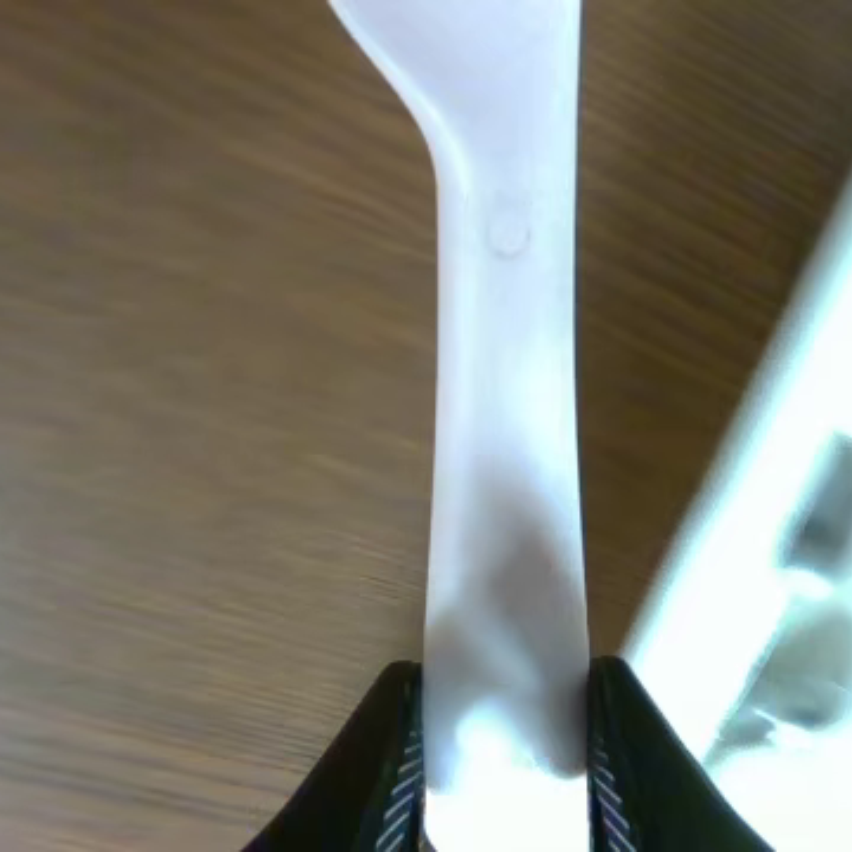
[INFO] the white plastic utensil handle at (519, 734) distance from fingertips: 0.4 centimeters
